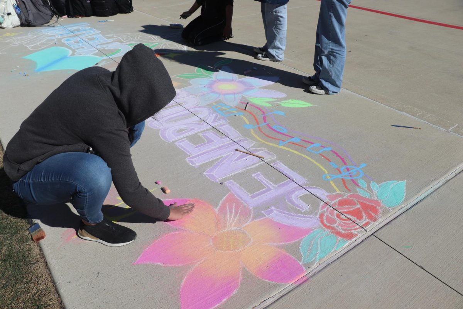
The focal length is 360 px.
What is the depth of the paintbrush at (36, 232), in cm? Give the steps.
Edges: (31, 225), (41, 240)
True size across the view: about 10.8 cm
Size in the image = sqrt((41 - 31)^2 + (240 - 225)^2) = 18 px
Depth = focal length * true size / size in the image = 360 * 10.8 / 18 = 216.0 cm
